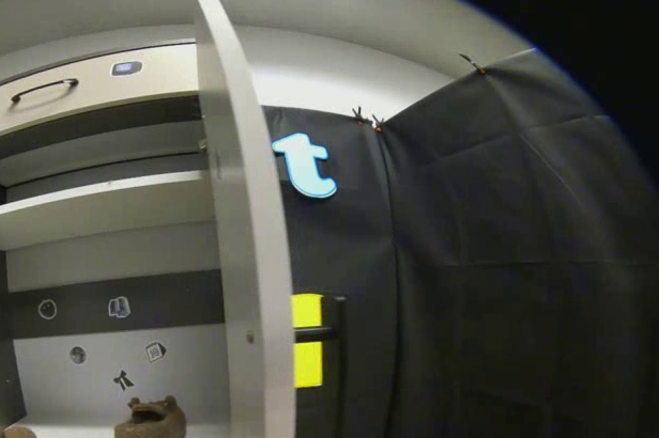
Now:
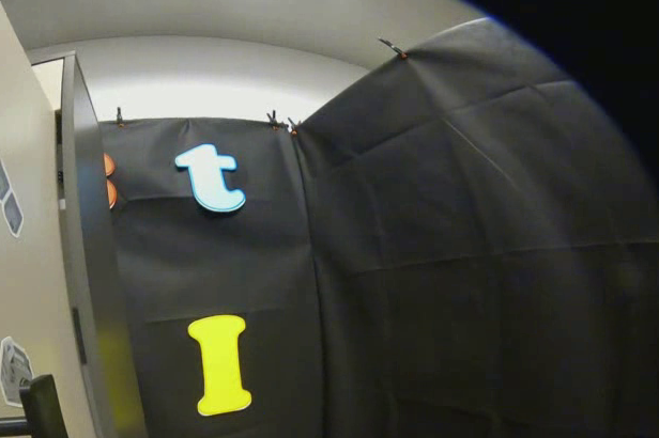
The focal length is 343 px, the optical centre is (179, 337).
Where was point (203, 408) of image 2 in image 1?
hidden
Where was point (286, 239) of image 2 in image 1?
[370, 229]
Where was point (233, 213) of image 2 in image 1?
[325, 199]
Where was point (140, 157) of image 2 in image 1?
hidden
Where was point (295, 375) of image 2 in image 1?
[370, 358]
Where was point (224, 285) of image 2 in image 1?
[312, 267]
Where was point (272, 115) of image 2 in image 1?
[357, 111]
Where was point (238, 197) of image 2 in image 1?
[329, 185]
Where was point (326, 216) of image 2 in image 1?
[409, 211]
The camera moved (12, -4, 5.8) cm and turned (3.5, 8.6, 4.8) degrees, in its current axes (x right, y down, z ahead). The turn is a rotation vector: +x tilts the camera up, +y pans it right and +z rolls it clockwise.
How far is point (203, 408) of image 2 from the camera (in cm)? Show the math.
In image 1: hidden, so can't triangulate
Depth by eye ≈ 101.8 cm
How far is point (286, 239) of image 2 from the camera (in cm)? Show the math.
In image 1: (370, 229)
Lens distortion: too large to triangulate
Depth by eye ≈ 105.0 cm
